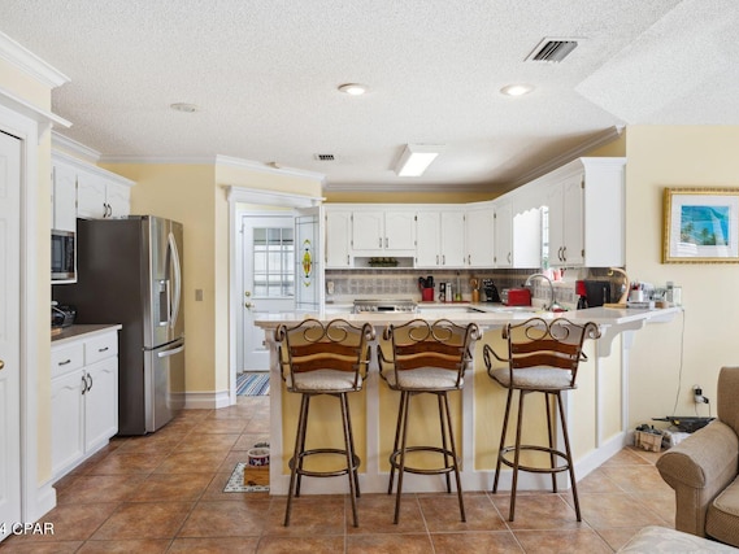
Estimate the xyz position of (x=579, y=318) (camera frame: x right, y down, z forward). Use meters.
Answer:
(1.23, 0.24, 2.98)

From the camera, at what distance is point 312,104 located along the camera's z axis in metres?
3.52

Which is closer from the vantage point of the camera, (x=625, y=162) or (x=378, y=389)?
(x=378, y=389)

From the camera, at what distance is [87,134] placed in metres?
4.26

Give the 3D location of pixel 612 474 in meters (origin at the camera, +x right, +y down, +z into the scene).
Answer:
(1.60, 1.30, 3.36)

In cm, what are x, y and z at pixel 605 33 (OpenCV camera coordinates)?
(115, -119, 248)

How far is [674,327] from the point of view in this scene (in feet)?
13.0

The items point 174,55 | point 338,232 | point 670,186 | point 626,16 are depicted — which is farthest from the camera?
point 338,232

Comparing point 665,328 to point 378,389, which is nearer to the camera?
point 378,389

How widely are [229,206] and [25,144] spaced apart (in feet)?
8.26

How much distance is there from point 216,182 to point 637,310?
3.92 metres

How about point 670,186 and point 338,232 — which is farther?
point 338,232

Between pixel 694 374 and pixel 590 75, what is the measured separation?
2500mm

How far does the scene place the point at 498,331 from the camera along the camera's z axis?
3.17 m

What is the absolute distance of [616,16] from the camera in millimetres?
2327

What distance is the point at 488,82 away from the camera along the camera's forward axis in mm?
3117

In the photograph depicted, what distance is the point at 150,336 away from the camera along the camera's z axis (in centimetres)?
422

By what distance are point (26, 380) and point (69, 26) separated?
1.80 metres

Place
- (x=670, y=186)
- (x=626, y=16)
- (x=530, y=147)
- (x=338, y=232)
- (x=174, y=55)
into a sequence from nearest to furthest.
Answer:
(x=626, y=16)
(x=174, y=55)
(x=670, y=186)
(x=530, y=147)
(x=338, y=232)

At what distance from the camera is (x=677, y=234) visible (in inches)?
153

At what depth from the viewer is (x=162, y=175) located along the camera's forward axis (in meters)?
5.08

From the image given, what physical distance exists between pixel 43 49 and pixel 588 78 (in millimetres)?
3061

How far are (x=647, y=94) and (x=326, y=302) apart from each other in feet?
14.6
